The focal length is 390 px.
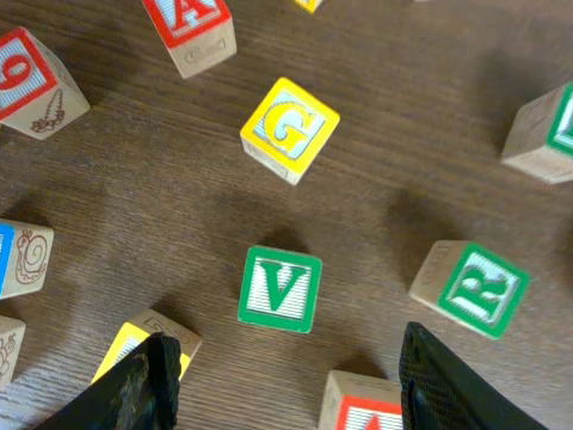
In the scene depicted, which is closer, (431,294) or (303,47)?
(431,294)

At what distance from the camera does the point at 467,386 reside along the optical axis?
0.207 ft

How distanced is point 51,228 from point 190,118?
0.084m

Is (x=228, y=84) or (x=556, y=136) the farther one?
(x=228, y=84)

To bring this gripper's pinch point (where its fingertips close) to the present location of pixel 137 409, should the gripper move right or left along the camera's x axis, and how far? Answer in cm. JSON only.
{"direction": "left", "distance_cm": 2.2}

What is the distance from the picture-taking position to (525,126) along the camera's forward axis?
0.182m

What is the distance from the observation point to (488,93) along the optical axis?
0.197 m

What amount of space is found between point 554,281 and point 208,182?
0.577 feet

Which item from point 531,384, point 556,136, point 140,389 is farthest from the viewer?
point 531,384

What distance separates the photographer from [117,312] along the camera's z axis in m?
0.181

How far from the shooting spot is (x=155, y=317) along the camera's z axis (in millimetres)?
173

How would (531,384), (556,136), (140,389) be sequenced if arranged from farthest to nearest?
1. (531,384)
2. (556,136)
3. (140,389)

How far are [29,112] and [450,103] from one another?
195 mm

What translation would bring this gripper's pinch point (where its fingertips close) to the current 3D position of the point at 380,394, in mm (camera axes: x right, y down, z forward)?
(42, 41, 66)

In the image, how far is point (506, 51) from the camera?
19.9cm

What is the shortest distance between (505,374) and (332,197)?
0.119 meters

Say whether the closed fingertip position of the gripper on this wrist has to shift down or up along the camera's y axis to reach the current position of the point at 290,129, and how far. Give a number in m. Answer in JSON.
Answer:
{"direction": "up", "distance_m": 0.069}

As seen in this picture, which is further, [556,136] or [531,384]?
[531,384]

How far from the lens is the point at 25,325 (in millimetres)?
178

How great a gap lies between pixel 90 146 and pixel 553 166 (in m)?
0.217

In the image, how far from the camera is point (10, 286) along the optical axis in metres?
0.154

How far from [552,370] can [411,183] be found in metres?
0.113

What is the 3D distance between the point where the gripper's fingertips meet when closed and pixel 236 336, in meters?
0.093

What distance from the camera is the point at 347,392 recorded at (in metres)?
0.158

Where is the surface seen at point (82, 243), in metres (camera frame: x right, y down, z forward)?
(-0.098, 0.013, 0.182)

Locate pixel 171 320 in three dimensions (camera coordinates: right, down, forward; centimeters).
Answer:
(-5.4, 5.0, 18.1)

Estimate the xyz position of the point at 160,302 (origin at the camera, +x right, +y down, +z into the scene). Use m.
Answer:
(-0.060, 0.042, 0.182)
